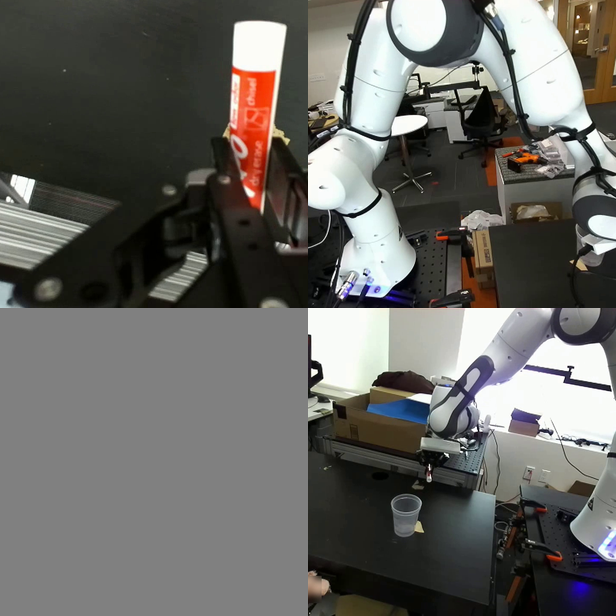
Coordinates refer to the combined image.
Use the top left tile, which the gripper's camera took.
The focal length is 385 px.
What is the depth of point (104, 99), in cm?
25.7
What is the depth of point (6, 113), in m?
0.251
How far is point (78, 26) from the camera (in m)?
0.237
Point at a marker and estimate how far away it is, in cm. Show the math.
Position in the image: (260, 88)
Edges: (230, 112), (274, 118)
Size in the image = √((274 - 230)² + (118 - 112)²) = 44 px
Physical size ≈ 1.7 cm
Depth = focal length × physical size / size in the image = 385 × 1.7 / 44 = 14.9 cm
